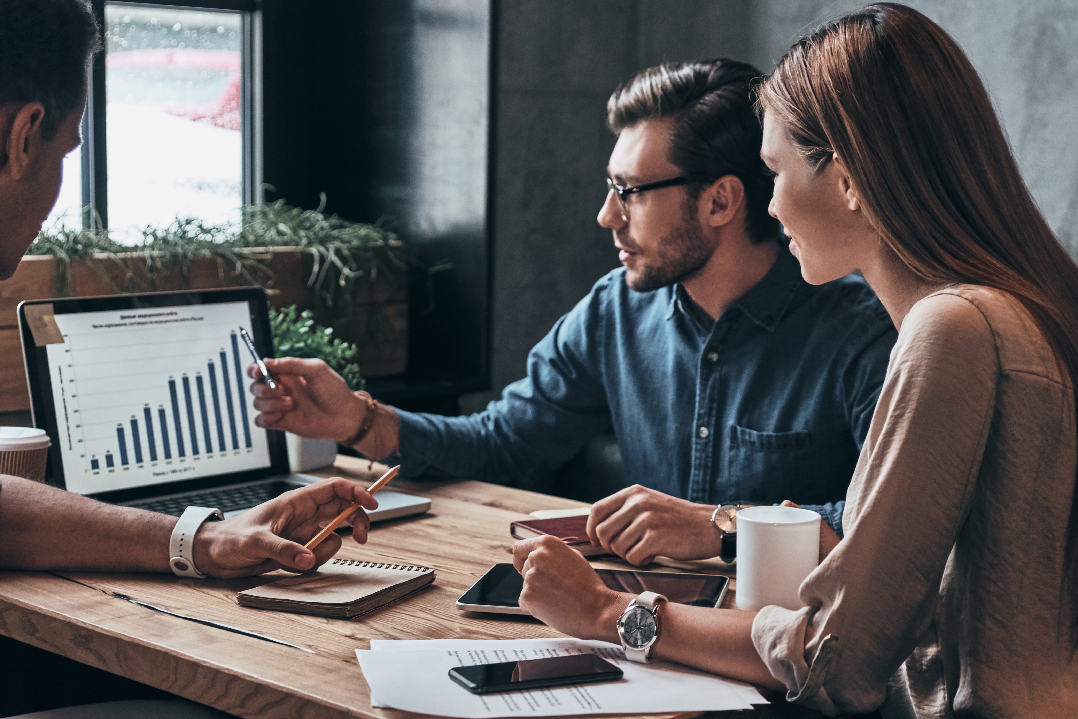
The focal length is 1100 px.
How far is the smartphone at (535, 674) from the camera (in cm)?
112.3
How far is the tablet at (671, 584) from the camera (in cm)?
139.4
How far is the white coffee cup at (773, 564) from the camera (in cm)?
131.4
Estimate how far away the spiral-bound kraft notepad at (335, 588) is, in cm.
136.2
